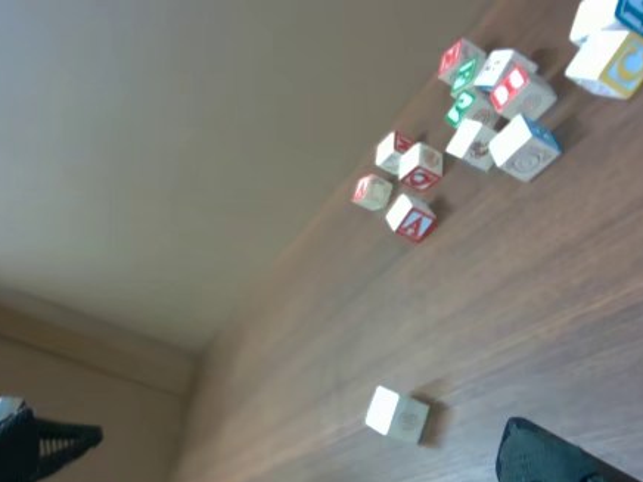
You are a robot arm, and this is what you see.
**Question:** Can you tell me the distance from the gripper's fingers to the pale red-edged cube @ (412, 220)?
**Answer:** About 37.0 cm straight-line.

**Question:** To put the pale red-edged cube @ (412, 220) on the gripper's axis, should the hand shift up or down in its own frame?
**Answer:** Go down.

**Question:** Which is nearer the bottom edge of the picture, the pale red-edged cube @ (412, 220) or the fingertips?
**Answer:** The fingertips are nearer the bottom of the picture than the pale red-edged cube @ (412, 220).

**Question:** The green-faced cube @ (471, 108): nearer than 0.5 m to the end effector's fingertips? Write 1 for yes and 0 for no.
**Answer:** 1

